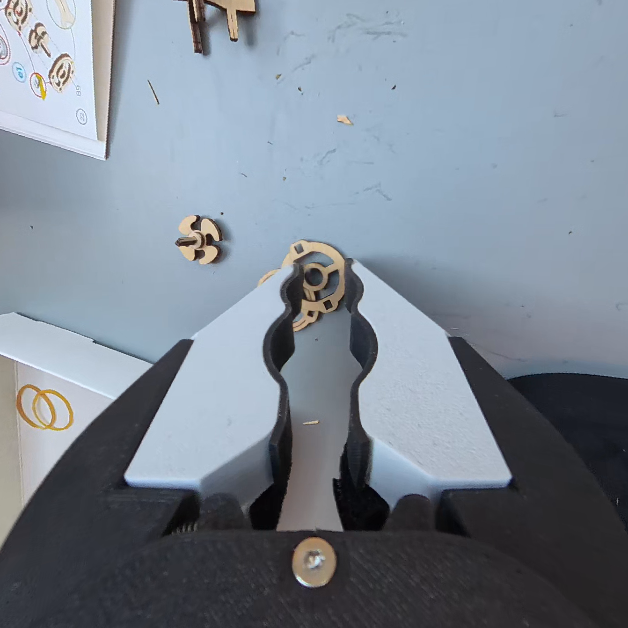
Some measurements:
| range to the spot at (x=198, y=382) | 0.084 metres |
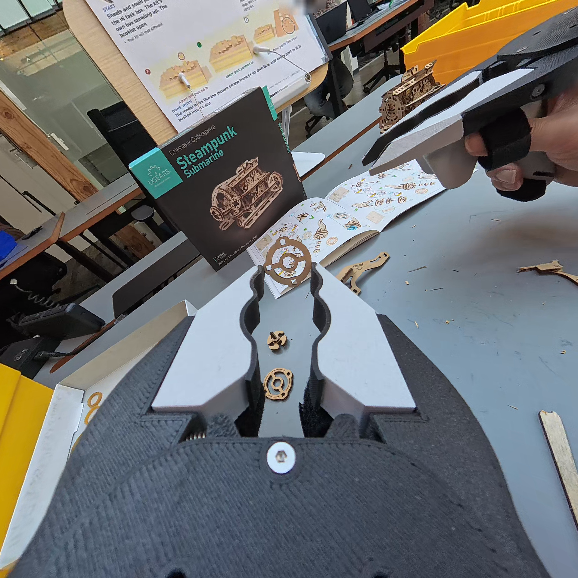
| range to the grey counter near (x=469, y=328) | 0.192 metres |
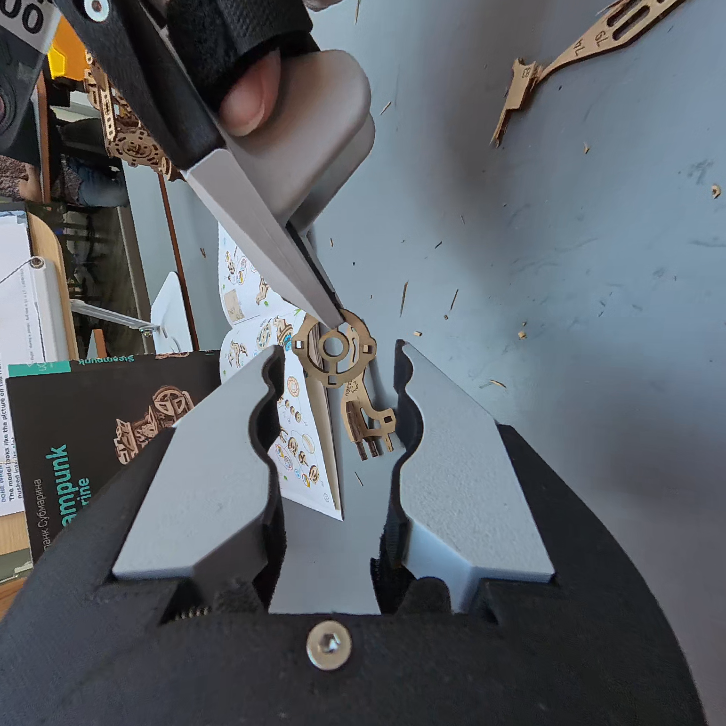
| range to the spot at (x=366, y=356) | 0.137 metres |
